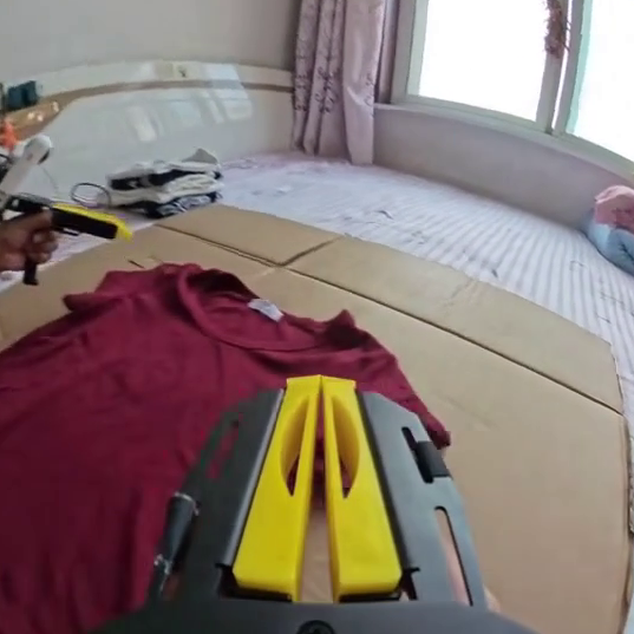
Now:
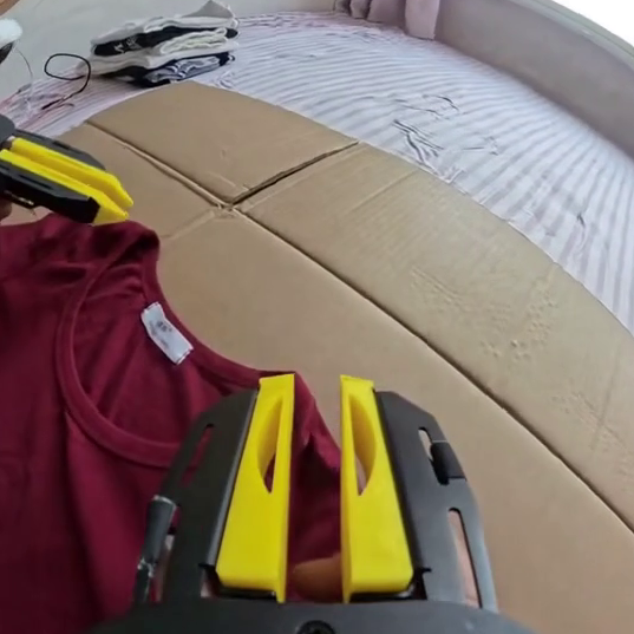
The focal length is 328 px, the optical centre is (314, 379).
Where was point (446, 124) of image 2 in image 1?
[384, 229]
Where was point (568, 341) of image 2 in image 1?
[483, 341]
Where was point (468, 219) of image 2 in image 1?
[400, 285]
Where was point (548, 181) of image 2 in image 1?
[467, 254]
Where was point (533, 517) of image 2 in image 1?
[478, 436]
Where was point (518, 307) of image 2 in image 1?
[441, 327]
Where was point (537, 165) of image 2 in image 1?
[458, 246]
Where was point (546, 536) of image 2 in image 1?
[493, 447]
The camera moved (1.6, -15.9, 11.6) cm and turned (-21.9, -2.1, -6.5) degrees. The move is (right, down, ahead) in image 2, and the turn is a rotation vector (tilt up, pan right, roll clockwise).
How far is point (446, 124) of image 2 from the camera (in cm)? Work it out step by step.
In image 1: (384, 229)
Lens distortion: too large to triangulate
Estimated depth ~ 54.7 cm
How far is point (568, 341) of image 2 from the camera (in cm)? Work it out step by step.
In image 1: (483, 341)
Lens distortion: too large to triangulate
Estimated depth ~ 30.0 cm
